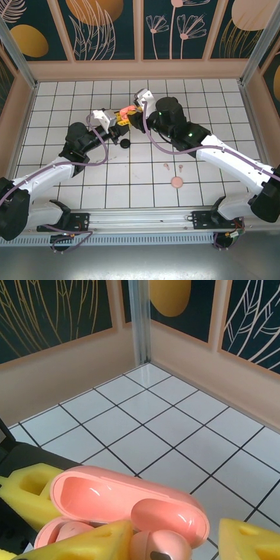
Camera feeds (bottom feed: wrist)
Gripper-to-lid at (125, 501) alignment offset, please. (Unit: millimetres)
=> left by 18 and up by 9
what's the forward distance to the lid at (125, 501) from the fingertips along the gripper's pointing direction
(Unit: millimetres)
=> 6
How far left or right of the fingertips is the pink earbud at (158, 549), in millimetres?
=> left by 6
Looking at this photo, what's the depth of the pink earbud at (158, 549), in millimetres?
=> 83
